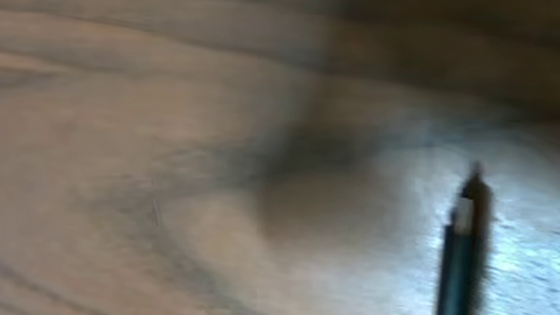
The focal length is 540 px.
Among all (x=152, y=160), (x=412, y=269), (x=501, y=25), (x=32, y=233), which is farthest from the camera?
(x=32, y=233)

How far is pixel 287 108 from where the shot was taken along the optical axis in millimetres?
110

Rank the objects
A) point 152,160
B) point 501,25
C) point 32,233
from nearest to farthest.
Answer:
point 501,25 → point 152,160 → point 32,233

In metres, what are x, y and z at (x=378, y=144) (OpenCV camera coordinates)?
(0.019, -0.003, 0.103)

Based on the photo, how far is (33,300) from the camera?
0.18 meters

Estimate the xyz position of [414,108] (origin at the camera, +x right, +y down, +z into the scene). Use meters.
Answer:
(0.025, -0.009, 0.097)

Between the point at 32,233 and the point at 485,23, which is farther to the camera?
the point at 32,233

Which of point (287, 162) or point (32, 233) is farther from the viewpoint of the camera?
point (32, 233)

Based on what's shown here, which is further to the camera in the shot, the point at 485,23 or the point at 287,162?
the point at 287,162

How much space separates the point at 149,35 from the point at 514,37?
75mm

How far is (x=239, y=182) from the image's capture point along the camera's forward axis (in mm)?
122

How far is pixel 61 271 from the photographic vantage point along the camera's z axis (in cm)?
16.6

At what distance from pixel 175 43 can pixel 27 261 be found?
0.09 meters

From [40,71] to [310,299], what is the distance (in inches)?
3.36

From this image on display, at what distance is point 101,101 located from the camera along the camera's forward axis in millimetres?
134

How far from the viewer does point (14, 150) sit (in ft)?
0.51

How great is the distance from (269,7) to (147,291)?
8.6cm

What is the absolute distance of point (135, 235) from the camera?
14.5cm

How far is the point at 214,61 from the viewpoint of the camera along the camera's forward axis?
0.12 metres

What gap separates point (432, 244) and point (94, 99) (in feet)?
0.28

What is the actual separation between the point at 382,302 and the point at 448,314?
0.02 m

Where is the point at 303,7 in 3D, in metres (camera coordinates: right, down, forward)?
(0.005, -0.027, 0.102)

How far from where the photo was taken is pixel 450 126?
0.10m
